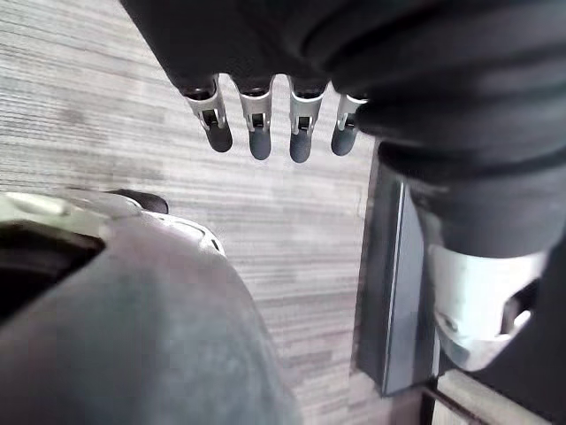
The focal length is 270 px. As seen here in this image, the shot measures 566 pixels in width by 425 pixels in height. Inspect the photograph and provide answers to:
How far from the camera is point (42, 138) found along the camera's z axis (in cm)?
46.6

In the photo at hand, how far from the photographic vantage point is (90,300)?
3.73 inches

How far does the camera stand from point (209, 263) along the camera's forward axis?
0.151m

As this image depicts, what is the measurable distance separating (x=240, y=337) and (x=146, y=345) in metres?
0.035

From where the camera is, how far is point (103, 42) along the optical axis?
49.0cm

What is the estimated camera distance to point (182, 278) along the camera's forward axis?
0.121 metres

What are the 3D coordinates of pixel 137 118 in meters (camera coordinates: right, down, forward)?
(-0.299, -0.201, 0.527)

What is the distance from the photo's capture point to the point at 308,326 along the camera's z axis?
0.776m

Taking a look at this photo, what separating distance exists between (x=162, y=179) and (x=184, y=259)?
486 millimetres

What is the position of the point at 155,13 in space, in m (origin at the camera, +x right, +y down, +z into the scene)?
(-0.032, -0.050, 0.064)

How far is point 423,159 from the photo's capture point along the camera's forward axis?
0.064 m

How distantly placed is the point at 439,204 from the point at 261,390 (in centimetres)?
9.0

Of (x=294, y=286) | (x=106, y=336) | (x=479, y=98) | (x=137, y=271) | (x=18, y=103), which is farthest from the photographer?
(x=294, y=286)

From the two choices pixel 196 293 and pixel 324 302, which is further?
pixel 324 302

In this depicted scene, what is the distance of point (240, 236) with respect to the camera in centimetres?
65.4

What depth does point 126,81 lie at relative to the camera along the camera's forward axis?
512 mm

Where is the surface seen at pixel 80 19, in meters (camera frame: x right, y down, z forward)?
(-0.371, -0.354, 0.469)

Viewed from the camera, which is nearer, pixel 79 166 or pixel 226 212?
pixel 79 166

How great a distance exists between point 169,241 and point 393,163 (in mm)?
121

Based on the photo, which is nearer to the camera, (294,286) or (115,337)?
(115,337)

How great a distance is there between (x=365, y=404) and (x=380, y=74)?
1.111 m

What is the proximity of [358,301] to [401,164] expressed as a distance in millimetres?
854

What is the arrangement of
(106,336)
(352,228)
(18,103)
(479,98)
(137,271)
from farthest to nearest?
(352,228) → (18,103) → (137,271) → (106,336) → (479,98)
